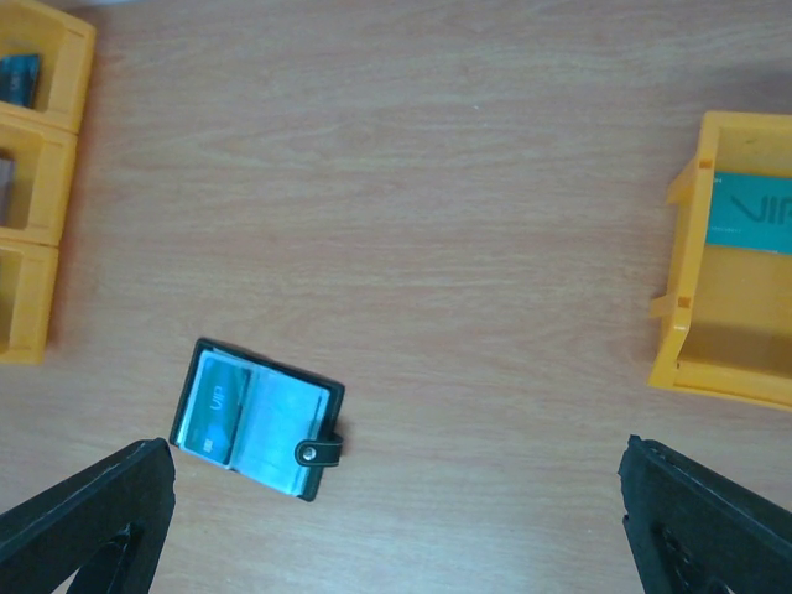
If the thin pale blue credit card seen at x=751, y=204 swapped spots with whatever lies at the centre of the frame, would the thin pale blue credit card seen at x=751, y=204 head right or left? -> left
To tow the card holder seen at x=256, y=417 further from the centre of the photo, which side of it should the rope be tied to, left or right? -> left
